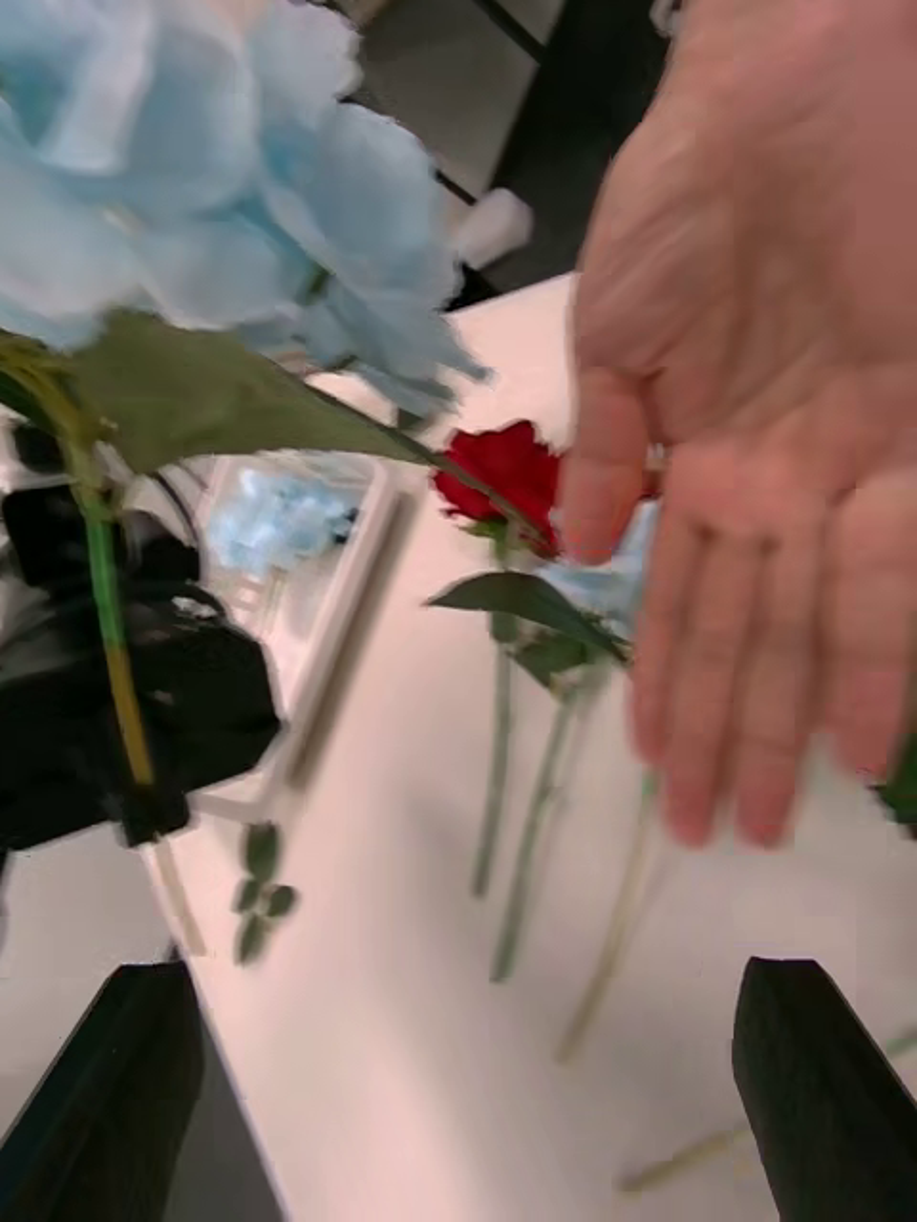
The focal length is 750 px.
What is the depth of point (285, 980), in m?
0.607
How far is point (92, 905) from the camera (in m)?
2.262
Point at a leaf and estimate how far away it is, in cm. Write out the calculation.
Pixel: (262, 846)
Opposite edges: (259, 880), (264, 823)
Span in the image = √((264 − 259)² + (880 − 823)²) = 57 px
True span ≈ 5.3 cm
Distance = focal length × true span / span in the image = 750 × 5.3 / 57 = 69.7 cm
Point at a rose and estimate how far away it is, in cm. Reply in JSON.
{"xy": [516, 464], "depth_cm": 42.8}
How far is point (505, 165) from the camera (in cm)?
253.9
